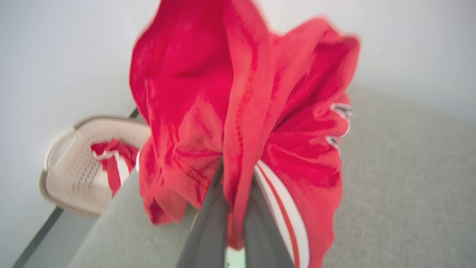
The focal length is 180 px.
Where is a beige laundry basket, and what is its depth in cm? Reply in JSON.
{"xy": [70, 175], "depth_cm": 46.1}
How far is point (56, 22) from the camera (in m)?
0.36
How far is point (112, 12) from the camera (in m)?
0.45
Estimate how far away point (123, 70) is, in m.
0.56
